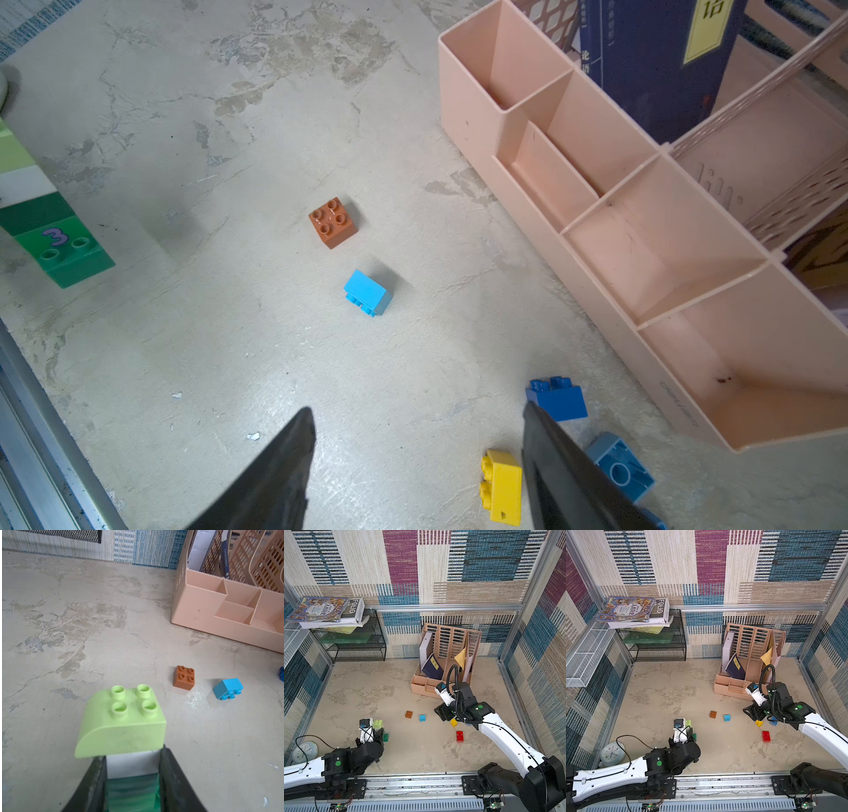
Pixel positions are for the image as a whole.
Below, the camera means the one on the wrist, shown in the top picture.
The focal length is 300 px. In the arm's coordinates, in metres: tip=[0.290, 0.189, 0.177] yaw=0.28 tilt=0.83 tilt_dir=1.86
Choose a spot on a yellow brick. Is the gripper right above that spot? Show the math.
Yellow brick: at (502, 487)
Going straight down, the gripper lands at: (424, 403)
Offset right in the image ~ 0.053 m
Offset up in the image ~ -0.047 m
Image right, in the arm's axes = (cos(yaw), sin(yaw)) = (cos(0.28), sin(0.28)) = (0.961, 0.276)
Image up, in the arm's axes = (-sin(yaw), cos(yaw)) = (-0.276, 0.961)
Move = offset right * image right + offset up * image up = 0.053 * (0.961, 0.276) + (-0.047) * (-0.276, 0.961) = (0.064, -0.031) m
Goal = tip + move = (0.290, 0.189) + (0.064, -0.031) = (0.354, 0.158) m
Length of the move = sqrt(0.064**2 + (-0.031)**2) = 0.071 m
Lined up (within 0.02 m)? 0.071 >= 0.02, so no
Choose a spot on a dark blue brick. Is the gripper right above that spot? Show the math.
Dark blue brick: at (557, 398)
Going straight down, the gripper lands at: (424, 403)
Offset right in the image ~ 0.095 m
Offset up in the image ~ 0.005 m
Image right, in the arm's axes = (cos(yaw), sin(yaw)) = (cos(0.28), sin(0.28)) = (0.961, 0.276)
Image up, in the arm's axes = (-sin(yaw), cos(yaw)) = (-0.276, 0.961)
Move = offset right * image right + offset up * image up = 0.095 * (0.961, 0.276) + 0.005 * (-0.276, 0.961) = (0.090, 0.031) m
Goal = tip + move = (0.290, 0.189) + (0.090, 0.031) = (0.380, 0.220) m
Length of the move = sqrt(0.090**2 + 0.031**2) = 0.095 m
Lined up (within 0.02 m)? 0.095 >= 0.02, so no
